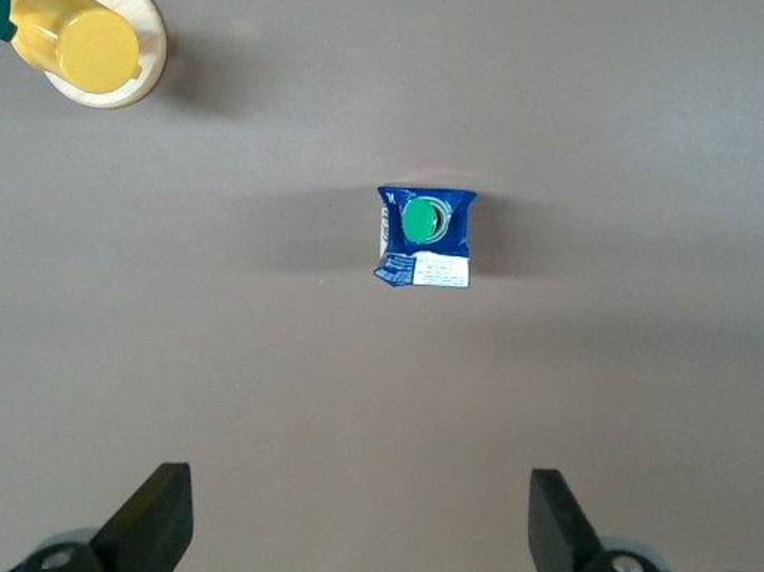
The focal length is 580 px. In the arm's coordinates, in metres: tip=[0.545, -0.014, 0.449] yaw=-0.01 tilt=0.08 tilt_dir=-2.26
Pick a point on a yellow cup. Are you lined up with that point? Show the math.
Yellow cup: pixel (74, 39)
Going straight down, the gripper lands at: (408, 278)
Offset right in the image: about -0.242 m
Offset up in the image: about 0.209 m
Image right, in the arm's axes = (cos(yaw), sin(yaw)) = (cos(-0.01), sin(-0.01)) = (1.000, -0.010)
Image up, in the arm's axes = (-sin(yaw), cos(yaw)) = (0.010, 1.000)
Move = offset right * image right + offset up * image up = -0.242 * (1.000, -0.010) + 0.209 * (0.010, 1.000) = (-0.240, 0.211) m
New position = tip + move = (0.545, -0.014) + (-0.240, 0.211) = (0.305, 0.197) m
Distance to move = sqrt((-0.240)^2 + 0.211^2) = 0.320 m
Lined up (within 0.02 m)? 0.320 >= 0.02, so no
